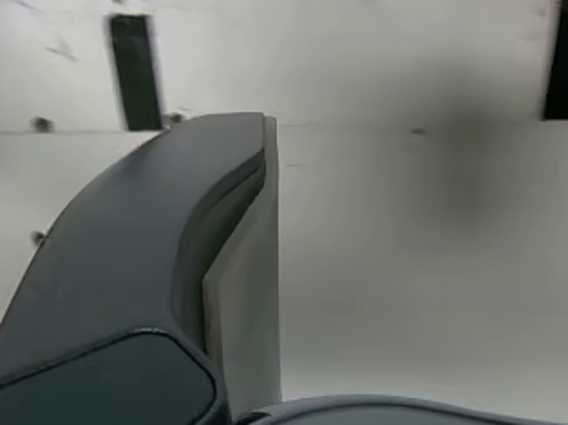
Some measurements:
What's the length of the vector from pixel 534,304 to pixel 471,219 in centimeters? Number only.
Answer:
6
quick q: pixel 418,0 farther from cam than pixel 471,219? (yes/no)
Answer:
No.
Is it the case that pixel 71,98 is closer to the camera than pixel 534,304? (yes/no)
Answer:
Yes.
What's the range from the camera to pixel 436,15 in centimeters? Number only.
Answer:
30
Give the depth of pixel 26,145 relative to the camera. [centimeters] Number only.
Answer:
33
